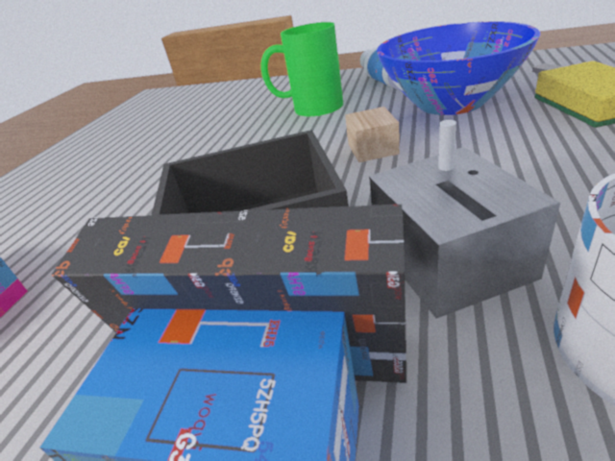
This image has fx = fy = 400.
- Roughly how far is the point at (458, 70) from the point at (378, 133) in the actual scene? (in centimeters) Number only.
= 11
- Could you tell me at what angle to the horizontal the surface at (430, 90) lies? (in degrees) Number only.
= 56
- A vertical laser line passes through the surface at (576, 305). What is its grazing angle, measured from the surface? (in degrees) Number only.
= 0
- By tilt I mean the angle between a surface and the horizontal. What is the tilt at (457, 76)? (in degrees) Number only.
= 64
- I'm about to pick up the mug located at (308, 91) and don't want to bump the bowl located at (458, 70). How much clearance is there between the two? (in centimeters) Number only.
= 6
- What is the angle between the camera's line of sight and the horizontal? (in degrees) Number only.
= 35
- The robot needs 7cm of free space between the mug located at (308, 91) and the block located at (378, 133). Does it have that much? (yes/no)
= Yes
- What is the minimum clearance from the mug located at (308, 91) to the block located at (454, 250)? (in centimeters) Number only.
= 29
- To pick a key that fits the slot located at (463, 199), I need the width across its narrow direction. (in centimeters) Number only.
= 1
